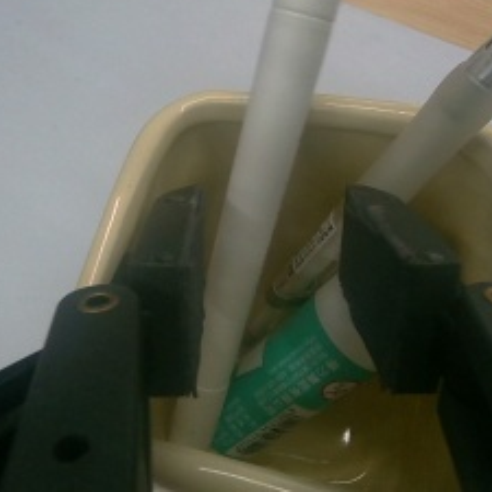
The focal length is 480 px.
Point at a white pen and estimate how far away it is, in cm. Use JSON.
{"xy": [259, 186], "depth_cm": 9.2}
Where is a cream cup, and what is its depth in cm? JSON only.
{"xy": [130, 176], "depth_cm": 9.9}
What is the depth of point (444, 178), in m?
0.103
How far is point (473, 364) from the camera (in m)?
0.063
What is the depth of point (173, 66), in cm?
27.8
